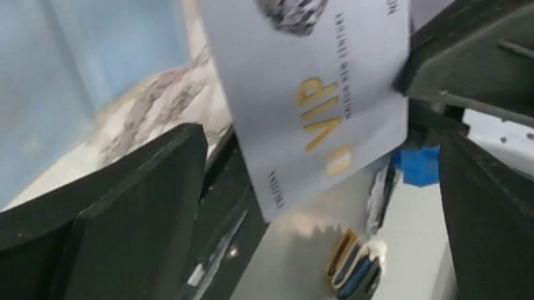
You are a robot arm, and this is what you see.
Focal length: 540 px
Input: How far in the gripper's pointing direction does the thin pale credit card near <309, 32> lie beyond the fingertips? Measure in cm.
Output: 0.7 centimetres.
